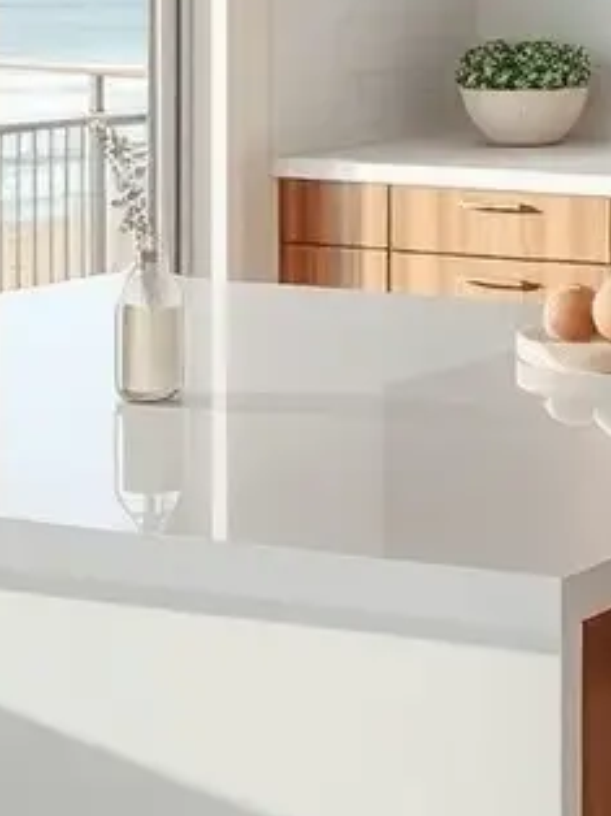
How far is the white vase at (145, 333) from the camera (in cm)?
323.2
